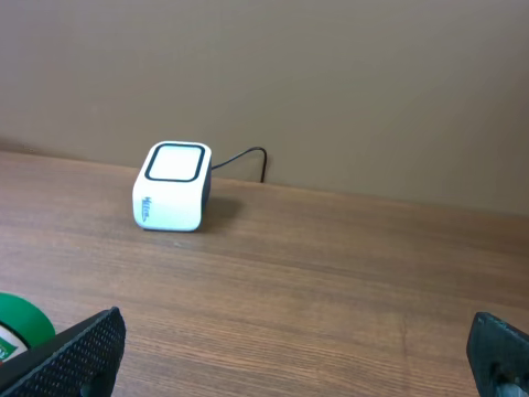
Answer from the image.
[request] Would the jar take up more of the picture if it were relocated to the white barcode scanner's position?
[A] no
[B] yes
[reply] A
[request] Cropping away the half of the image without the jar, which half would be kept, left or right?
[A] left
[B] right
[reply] A
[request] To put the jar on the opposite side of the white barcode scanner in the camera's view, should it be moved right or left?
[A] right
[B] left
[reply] A
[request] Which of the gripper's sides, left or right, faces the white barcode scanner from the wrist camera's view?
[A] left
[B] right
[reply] A
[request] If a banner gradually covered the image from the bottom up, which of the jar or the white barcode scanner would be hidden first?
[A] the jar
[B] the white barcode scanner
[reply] A
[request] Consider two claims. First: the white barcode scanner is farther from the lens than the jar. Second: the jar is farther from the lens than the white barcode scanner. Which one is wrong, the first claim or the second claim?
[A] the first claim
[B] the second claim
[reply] B
